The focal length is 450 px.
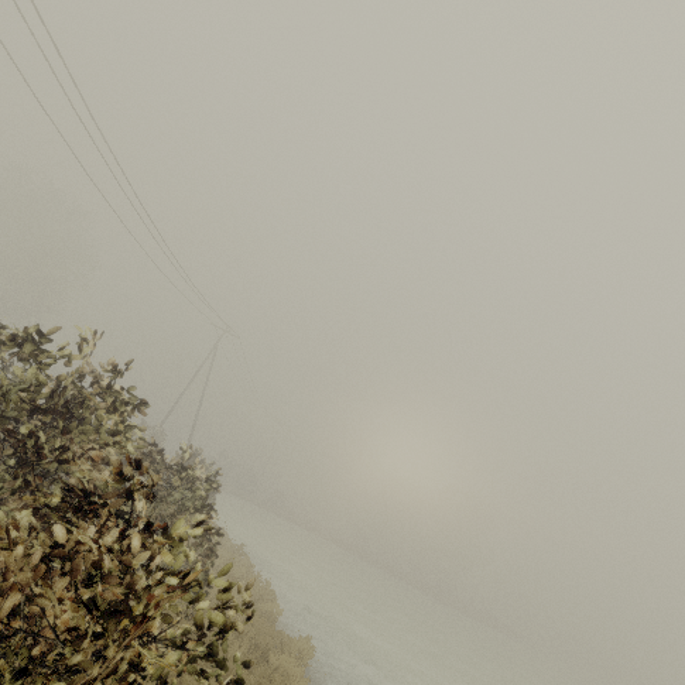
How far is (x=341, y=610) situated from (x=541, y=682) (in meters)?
22.4

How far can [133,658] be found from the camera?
2582 mm

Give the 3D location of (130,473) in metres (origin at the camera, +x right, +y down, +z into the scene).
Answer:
(-1.42, 0.87, 3.02)

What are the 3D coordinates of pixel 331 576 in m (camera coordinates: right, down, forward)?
(-0.81, 15.59, 30.96)

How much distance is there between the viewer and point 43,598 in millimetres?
2143

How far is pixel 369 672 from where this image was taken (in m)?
13.7

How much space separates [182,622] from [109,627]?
7407 millimetres

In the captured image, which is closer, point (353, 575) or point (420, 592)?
point (353, 575)

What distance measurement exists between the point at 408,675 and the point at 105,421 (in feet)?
50.1

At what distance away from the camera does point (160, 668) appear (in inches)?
106

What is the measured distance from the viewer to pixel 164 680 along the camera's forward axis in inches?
107

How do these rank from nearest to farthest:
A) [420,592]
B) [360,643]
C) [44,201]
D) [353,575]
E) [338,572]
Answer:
[360,643] < [338,572] < [353,575] < [44,201] < [420,592]

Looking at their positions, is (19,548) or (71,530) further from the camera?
(71,530)

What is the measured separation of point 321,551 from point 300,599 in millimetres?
26932

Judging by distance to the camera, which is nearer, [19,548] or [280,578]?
[19,548]

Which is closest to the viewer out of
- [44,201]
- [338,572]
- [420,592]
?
[338,572]
